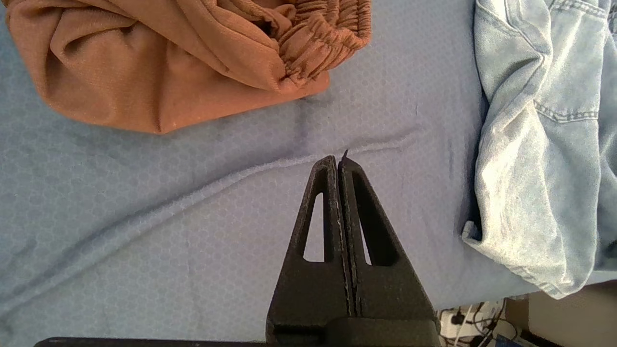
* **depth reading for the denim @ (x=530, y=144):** 37.7 centimetres
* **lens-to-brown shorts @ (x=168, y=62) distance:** 20.8 centimetres
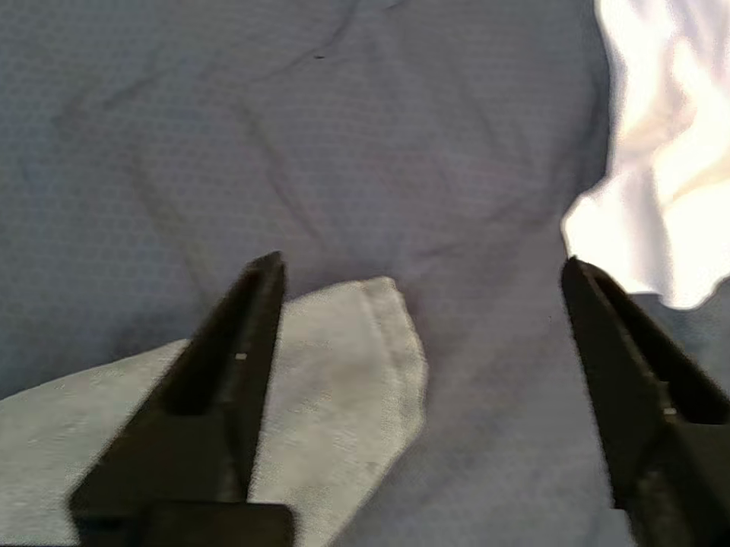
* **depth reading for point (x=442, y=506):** 22.5 centimetres
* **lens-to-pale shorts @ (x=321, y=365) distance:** 23.3 centimetres
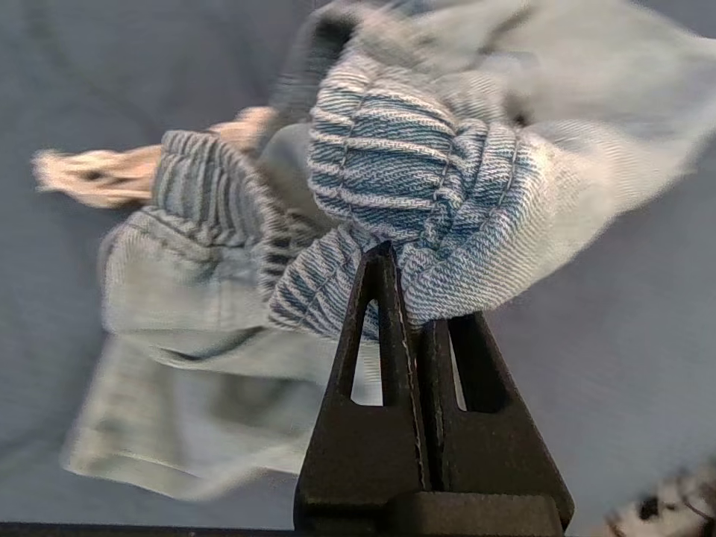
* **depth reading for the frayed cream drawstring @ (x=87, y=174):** 27.4 centimetres
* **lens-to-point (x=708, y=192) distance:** 42.7 centimetres
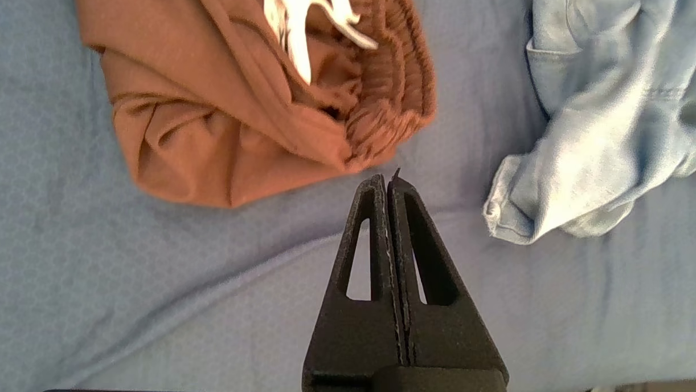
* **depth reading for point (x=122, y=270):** 25.0 centimetres
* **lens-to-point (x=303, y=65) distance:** 23.3 centimetres
